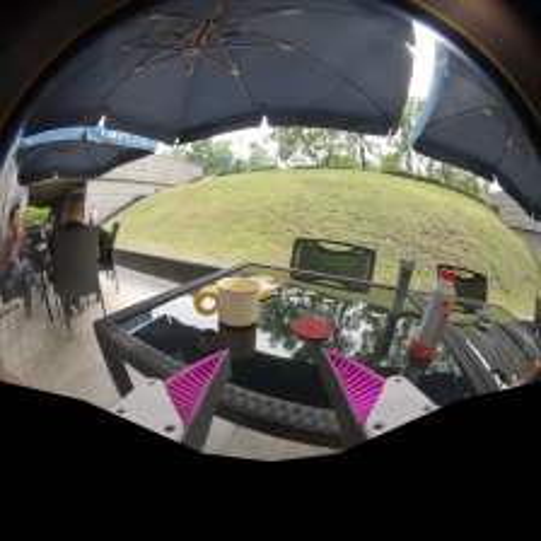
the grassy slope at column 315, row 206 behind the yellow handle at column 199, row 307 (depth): 3.65 m.
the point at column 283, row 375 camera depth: 0.29 m.
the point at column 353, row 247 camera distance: 1.15 m.
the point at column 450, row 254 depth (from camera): 2.78 m.
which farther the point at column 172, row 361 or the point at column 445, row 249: The point at column 445, row 249.
